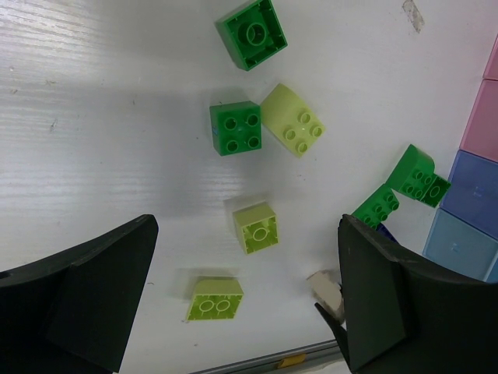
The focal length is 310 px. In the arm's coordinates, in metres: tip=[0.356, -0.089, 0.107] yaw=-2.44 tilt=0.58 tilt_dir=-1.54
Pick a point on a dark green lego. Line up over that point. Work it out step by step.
Dark green lego: pixel (236, 122)
Going straight down, the gripper lands at: (193, 161)
Offset right in the picture ≈ 0.026 m
Offset up in the picture ≈ 0.033 m
Picture right, in the arm's axes = (cos(yaw), sin(yaw)) = (cos(-2.44), sin(-2.44)) = (-0.764, -0.645)
Picture up, in the arm's axes = (-sin(yaw), cos(yaw)) = (0.645, -0.764)
Move = offset right · picture right + offset up · picture up = 0.026 · (-0.764, -0.645) + 0.033 · (0.645, -0.764) = (0.001, -0.042) m
Goal = tip + move = (0.356, -0.089) + (0.001, -0.042) = (0.357, -0.131) m
Distance to move = √(0.001² + (-0.042)²) = 0.042 m
Lined up before the move (within 0.02 m)? 0.042 ≥ 0.02, so no
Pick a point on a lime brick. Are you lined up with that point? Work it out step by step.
Lime brick: pixel (288, 117)
Going straight down, the gripper lands at: (193, 161)
Offset right in the picture ≈ 0.067 m
Offset up in the picture ≈ 0.033 m
Picture right, in the arm's axes = (cos(yaw), sin(yaw)) = (cos(-2.44), sin(-2.44)) = (-0.764, -0.645)
Picture up, in the arm's axes = (-sin(yaw), cos(yaw)) = (0.645, -0.764)
Move = offset right · picture right + offset up · picture up = 0.067 · (-0.764, -0.645) + 0.033 · (0.645, -0.764) = (-0.030, -0.068) m
Goal = tip + move = (0.356, -0.089) + (-0.030, -0.068) = (0.326, -0.157) m
Distance to move = √((-0.030)² + (-0.068)²) = 0.074 m
Lined up (within 0.02 m)? 0.074 ≥ 0.02, so no
